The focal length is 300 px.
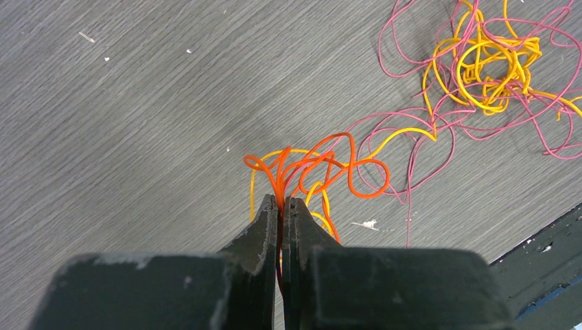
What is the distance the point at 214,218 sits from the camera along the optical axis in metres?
0.232

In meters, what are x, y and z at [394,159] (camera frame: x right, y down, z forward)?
(0.081, -0.005, 0.231)

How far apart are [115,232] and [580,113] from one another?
0.371m

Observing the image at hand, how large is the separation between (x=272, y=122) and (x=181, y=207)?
0.096 m

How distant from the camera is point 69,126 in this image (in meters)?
0.210

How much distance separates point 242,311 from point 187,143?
0.639 ft

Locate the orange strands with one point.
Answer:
[302, 165]

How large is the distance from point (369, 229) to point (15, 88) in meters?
0.278

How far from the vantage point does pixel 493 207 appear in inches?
9.68

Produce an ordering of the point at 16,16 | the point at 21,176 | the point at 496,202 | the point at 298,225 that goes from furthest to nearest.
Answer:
the point at 496,202, the point at 21,176, the point at 16,16, the point at 298,225

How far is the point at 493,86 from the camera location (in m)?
0.216

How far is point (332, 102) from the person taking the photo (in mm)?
219

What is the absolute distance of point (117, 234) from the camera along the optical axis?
230 millimetres

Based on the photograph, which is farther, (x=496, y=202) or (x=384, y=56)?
(x=496, y=202)

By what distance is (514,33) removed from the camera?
0.208 m

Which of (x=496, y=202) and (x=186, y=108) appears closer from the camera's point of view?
(x=186, y=108)

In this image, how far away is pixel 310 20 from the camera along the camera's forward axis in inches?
8.10

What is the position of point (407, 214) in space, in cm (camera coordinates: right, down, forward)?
(9.5, 4.0, 24.2)
